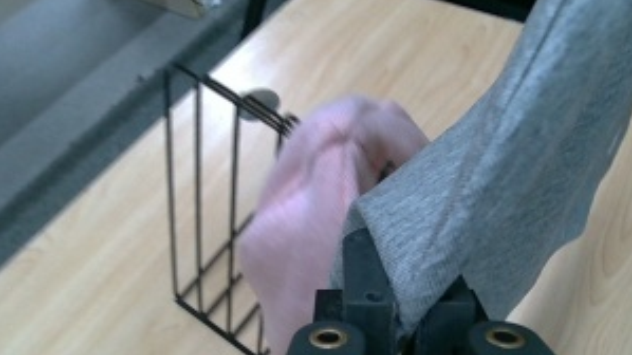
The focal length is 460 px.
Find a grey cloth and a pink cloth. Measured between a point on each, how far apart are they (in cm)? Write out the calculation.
Grey cloth: pixel (478, 210), depth: about 8.6 cm
Pink cloth: pixel (360, 138), depth: about 21.2 cm
Offset in the image plane: about 4.5 cm
Depth offset = 21.2 - 8.6 = 12.6 cm
Distance = sqrt(offset in the image plane^2 + depth offset^2) = sqrt(4.5^2 + 12.6^2) = 13.4 cm
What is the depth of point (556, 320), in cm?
35.0
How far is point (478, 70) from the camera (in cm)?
49.4
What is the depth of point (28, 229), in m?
1.204
